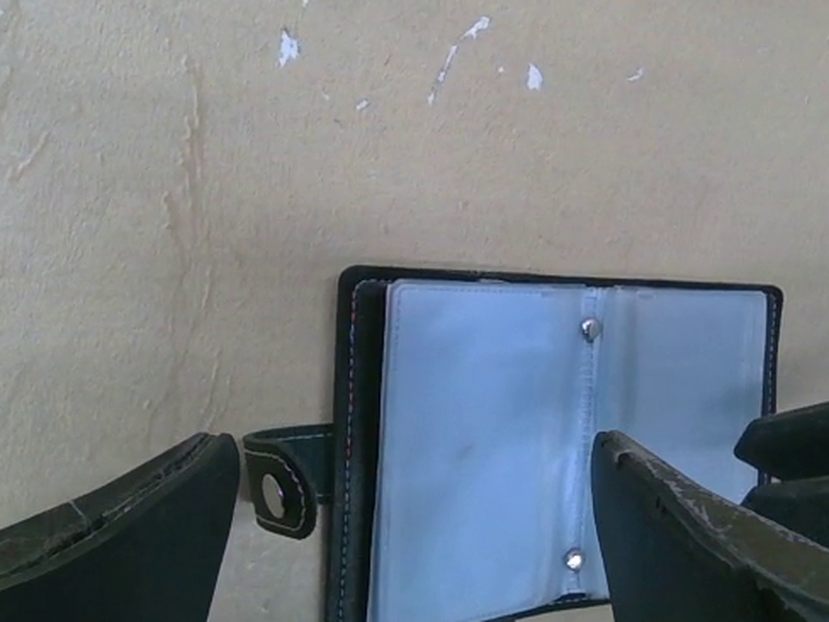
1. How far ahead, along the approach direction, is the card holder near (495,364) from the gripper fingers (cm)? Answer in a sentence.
The axial distance from the jaws to the card holder near (495,364) is 4.6 cm.
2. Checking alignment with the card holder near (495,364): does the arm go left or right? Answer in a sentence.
The card holder near (495,364) lies to the gripper's right.
